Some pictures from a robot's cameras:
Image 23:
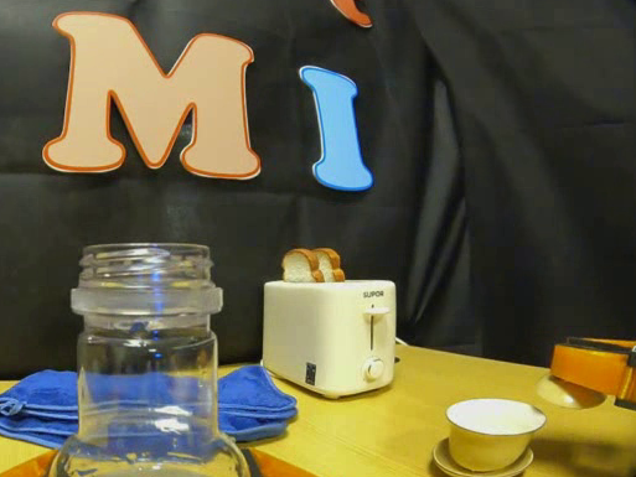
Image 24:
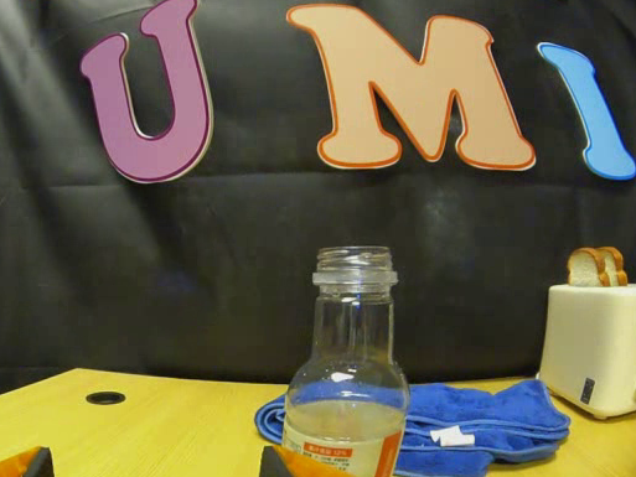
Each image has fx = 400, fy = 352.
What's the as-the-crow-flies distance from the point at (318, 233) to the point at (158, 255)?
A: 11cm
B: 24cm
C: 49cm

B

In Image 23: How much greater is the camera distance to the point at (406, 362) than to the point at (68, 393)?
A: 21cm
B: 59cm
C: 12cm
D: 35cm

D

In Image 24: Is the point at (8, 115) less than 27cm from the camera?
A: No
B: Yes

A

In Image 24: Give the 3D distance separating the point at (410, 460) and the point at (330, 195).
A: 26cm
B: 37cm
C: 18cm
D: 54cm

B

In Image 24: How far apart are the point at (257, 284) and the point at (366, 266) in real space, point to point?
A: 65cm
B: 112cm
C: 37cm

C

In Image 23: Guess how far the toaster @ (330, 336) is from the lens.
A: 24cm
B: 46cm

B

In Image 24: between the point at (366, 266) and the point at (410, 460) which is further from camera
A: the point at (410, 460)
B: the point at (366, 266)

A

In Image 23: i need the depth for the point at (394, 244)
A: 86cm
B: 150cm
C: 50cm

A

